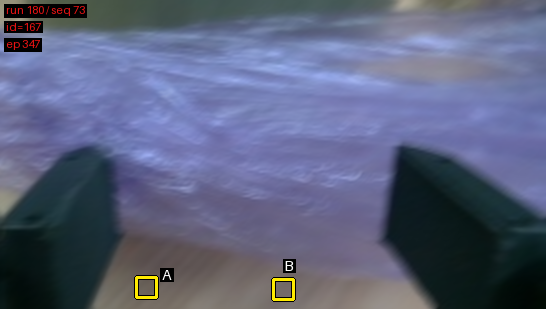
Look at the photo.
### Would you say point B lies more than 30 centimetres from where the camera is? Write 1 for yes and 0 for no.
0

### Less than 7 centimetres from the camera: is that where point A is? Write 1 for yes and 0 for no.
0

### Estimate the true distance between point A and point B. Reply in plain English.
A string stretched from point A to point B would measure 4.8 centimetres.

